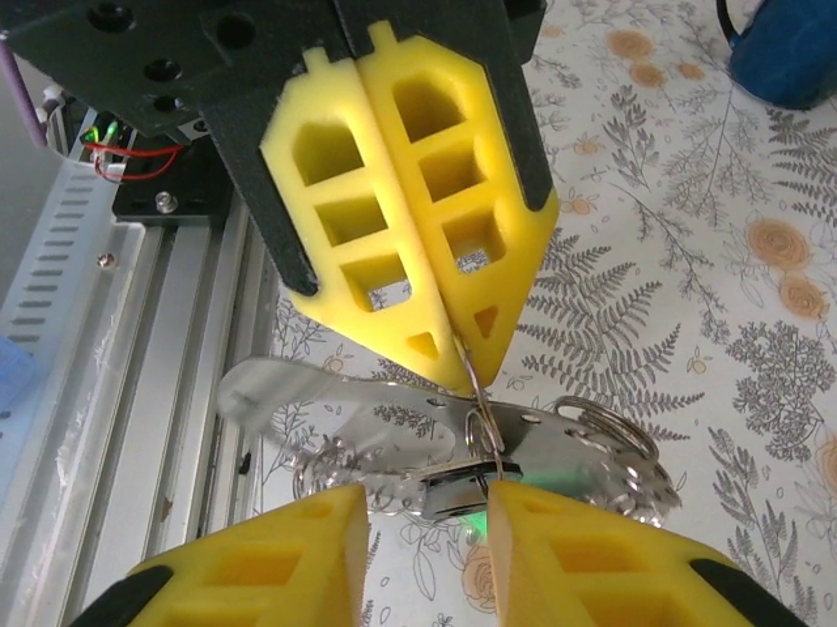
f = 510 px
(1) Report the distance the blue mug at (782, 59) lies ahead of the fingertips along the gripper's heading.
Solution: Approximately 13.4 inches
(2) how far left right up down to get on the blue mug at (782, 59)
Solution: Right: 10.4 inches and up: 3.3 inches
